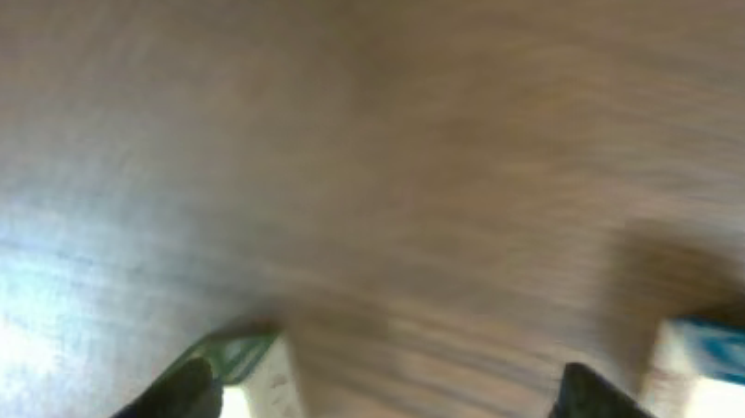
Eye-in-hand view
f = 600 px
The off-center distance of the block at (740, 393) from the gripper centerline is 7.6 centimeters right.
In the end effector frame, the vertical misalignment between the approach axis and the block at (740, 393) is 2.4 centimeters down.
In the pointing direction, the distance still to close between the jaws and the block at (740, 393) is 2.5 centimeters.
